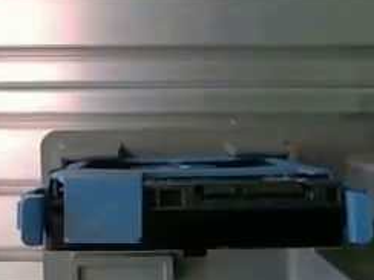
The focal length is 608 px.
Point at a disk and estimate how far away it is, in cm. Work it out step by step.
Pixel: (193, 201)
Edge pixels: (22, 198), (372, 207)
Size in the image = sqrt((372 - 22)**2 + (207 - 198)**2) = 350 px
True size ~ 11.2 cm
Distance = focal length * true size / size in the image = 608 * 11.2 / 350 = 19.5 cm
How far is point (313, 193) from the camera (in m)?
0.203
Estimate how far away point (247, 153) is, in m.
0.344
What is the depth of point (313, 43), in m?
0.358
